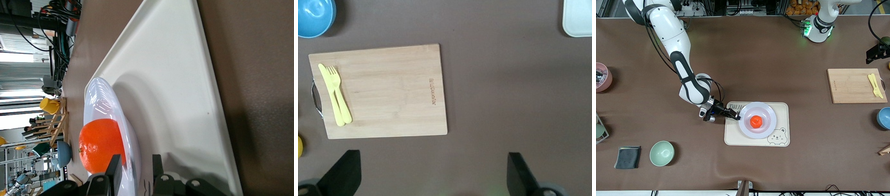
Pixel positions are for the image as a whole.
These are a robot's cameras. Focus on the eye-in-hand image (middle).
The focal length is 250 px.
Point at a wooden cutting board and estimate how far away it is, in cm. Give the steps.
Position in the image: (380, 90)
Edge pixels: (314, 99), (444, 89)
Size in pixels = sqrt((444 - 314)^2 + (99 - 89)^2) = 130 px
Real size: about 35.3 cm
Depth = focal length * real size / size in pixels = 250 * 35.3 / 130 = 67.9 cm
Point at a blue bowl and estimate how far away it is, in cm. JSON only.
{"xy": [305, 7], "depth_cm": 58.8}
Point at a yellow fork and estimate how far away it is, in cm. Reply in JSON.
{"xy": [336, 81], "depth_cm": 63.0}
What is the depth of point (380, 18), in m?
0.599
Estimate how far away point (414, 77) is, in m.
0.620
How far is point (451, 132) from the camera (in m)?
0.665
